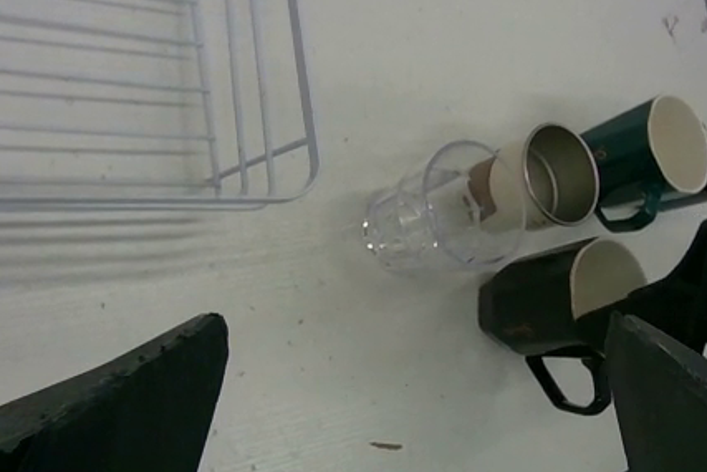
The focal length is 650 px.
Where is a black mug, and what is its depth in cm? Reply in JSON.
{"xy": [547, 302], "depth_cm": 44.3}
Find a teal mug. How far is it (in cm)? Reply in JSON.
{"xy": [651, 151], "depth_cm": 50.0}
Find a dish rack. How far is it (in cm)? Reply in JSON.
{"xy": [106, 60], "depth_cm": 37.5}
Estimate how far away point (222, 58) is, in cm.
41.8
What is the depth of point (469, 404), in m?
0.483
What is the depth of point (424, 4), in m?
0.530
